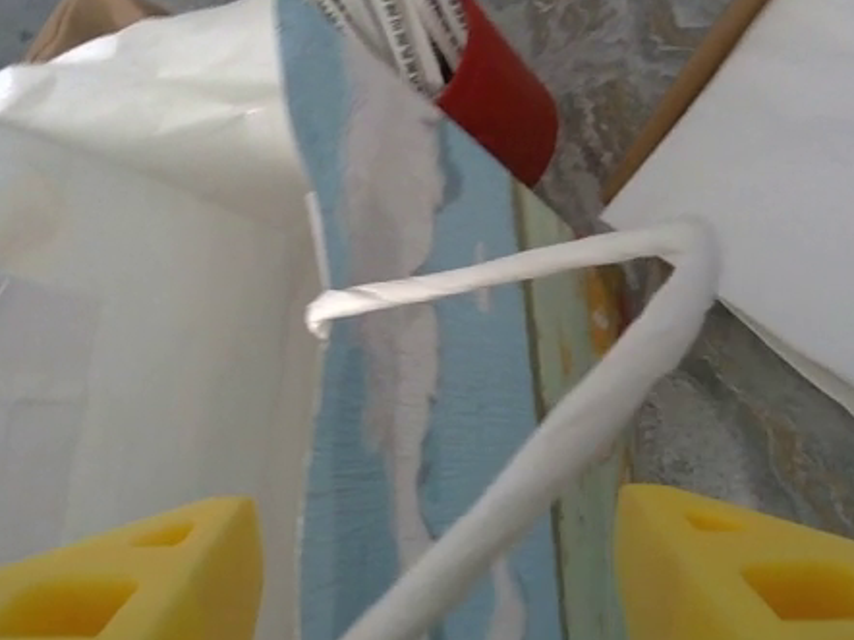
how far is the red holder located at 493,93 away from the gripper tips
0.272 metres
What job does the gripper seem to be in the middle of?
Possibly handling a bent white cord-like strip
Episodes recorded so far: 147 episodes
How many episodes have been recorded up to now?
147 episodes
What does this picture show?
A close-up view from a gripper with yellow fingers shows a bent white cord-like strip in front of a worn light blue surface, with a red object holding printed strips behind it.
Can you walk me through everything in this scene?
Two yellow gripper fingers reach in from the bottom corners, with a bent white cord-like strip stretching up between them. Behind it is a worn light blue surface with whitish patches, next to a pale, open container-like area on the left. A red object with printed white strips sits at the top, and white sheet-like material lies on a mottled grey surface to the right.
